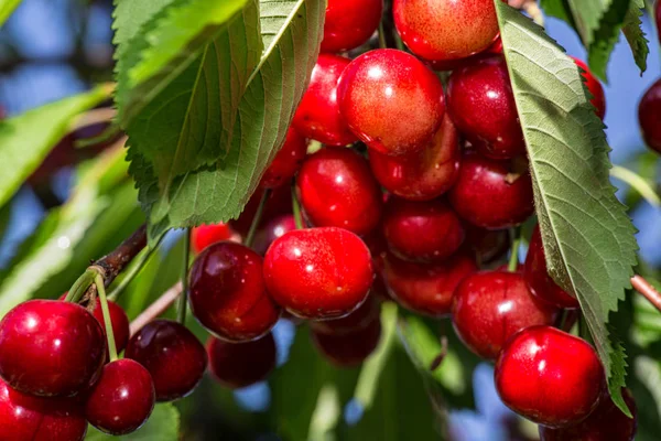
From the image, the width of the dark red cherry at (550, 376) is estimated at 0.02 m.
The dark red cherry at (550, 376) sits 0.28 m from the camera.
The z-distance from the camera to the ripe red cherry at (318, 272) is 0.29 m.
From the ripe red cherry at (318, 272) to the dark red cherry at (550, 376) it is 0.05 m.
